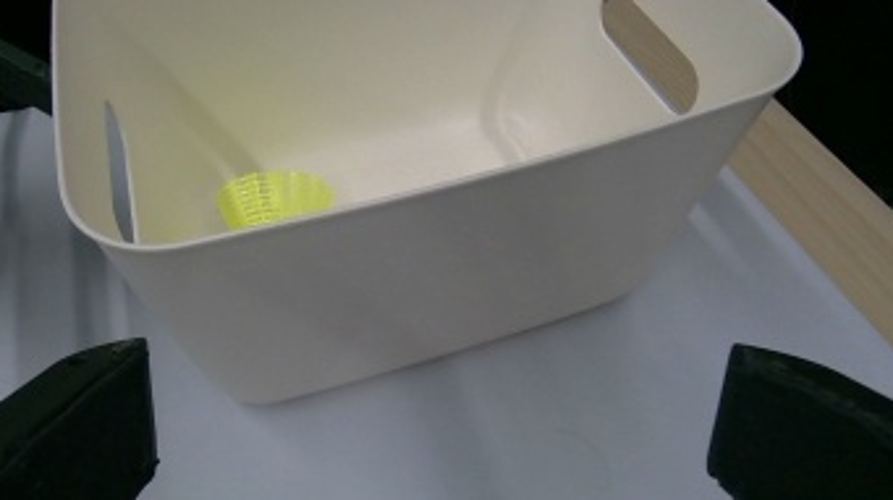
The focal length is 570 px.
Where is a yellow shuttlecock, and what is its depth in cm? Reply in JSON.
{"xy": [265, 197], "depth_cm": 29.2}
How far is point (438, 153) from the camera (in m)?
0.375
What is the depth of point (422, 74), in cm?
35.7
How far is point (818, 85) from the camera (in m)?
1.239
